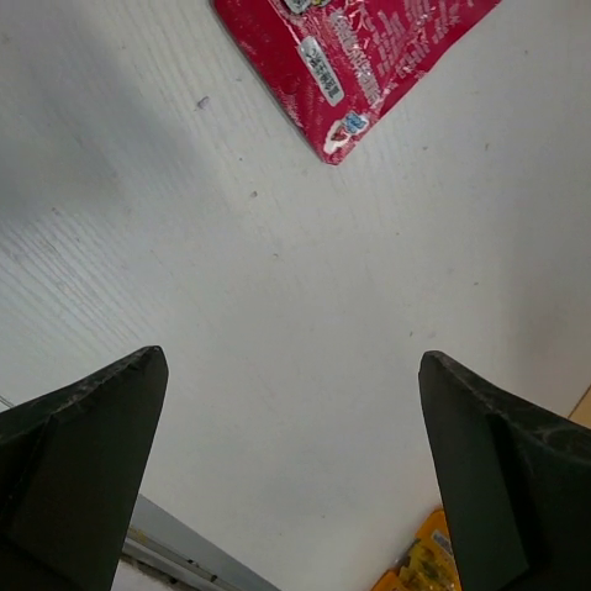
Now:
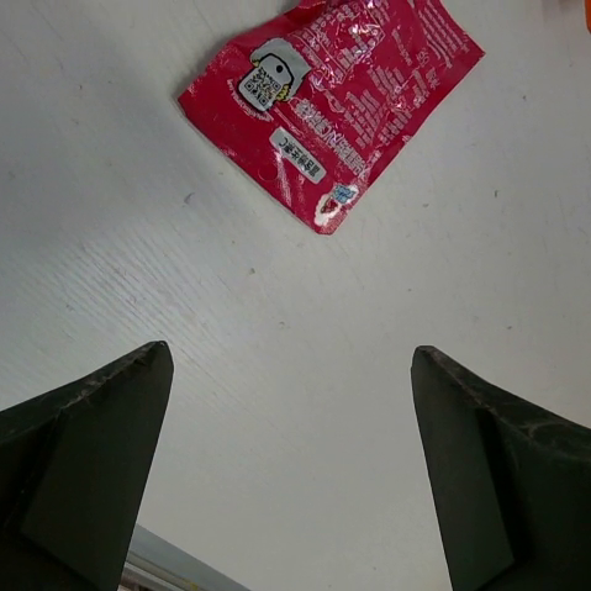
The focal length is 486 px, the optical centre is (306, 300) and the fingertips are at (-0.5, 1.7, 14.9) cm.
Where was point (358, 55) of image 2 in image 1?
out of view
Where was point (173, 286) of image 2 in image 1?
[171, 202]
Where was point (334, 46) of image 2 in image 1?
out of view
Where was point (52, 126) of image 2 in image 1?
out of view
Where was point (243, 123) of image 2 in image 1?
[274, 24]
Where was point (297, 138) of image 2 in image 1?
[325, 52]
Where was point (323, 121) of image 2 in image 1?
[352, 37]
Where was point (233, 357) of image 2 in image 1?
[223, 286]
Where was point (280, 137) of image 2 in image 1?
[309, 47]
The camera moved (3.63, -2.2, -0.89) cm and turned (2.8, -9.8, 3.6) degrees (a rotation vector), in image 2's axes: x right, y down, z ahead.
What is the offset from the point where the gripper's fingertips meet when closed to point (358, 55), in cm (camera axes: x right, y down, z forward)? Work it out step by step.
Same point in image 1: out of view, so can't triangulate
Depth by eye ≈ 18.6 cm
Right of the camera = (x − centre x) × depth / focal length = (358 − 306) × 18.6 / 486 = 2.0 cm
Down from the camera = (y − centre y) × depth / focal length = (55 − 300) × 18.6 / 486 = -9.4 cm
From the fingertips = (right, down, depth) − fingertips = (2.0, -9.4, 18.6) − (-0.5, 1.7, 14.9) = (2.5, -11.1, 3.7) cm
Between the fingers? no
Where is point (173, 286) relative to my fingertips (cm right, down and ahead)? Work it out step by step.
Same point in image 1: (171, 202)
Lens distortion: small
Corrected for the turn = (171, 202) rotated by (-2.8, 9.8, -3.6) degrees = (253, 235)
Parallax in x = 253 − 173 = 80 px
Pixels from centre = 253 − 306 = -53 px
Depth = (focal length × move right − pixels from centre × move ahead) / parallax = (486 × 3.63 − (-53) × (-0.89)) / 80 = (1764.18 − 47.17) / 80 = 1717.01 / 80 = 21.5 cm
Right of the camera = (x − centre x) × depth / focal length = (173 − 306) × 21.5 / 486 = -5.9 cm
Down from the camera = (y − centre y) × depth / focal length = (286 − 300) × 21.5 / 486 = -0.6 cm
From the fingertips = (right, down, depth) − fingertips = (-5.9, -0.6, 21.5) − (-0.5, 1.7, 14.9) = (-5.4, -2.3, 6.6) cm
Between the fingers? no
